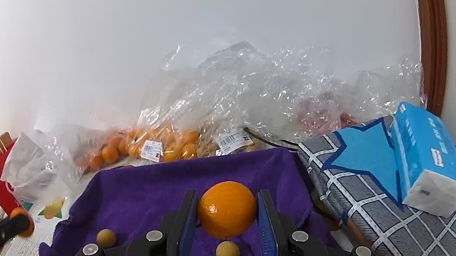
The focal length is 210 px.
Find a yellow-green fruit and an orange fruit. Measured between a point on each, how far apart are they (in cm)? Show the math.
Yellow-green fruit: pixel (227, 252), depth ≈ 18.8 cm
Orange fruit: pixel (227, 209), depth ≈ 10.4 cm
Gap in the image plane ≈ 7.3 cm
Depth gap = 18.8 - 10.4 = 8.4 cm
Total distance = √(gap in the image plane² + depth gap²) = √(7.3² + 8.4²) = 11.1 cm
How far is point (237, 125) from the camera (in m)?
0.366
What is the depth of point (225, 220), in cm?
10.3
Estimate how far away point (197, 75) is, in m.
0.409
